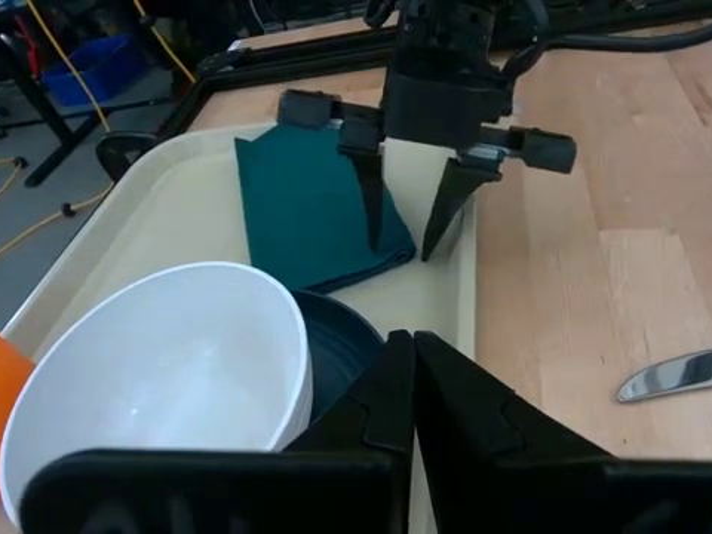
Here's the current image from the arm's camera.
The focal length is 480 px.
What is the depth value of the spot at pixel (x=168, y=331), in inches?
11.4 inches
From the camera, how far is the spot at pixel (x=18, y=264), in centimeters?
212.5 centimeters
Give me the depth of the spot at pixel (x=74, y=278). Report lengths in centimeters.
40.4 centimeters
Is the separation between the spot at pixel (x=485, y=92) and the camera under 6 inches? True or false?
false
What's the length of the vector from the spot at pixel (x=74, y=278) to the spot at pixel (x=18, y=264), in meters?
2.145 meters
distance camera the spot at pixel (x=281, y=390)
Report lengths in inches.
10.7 inches
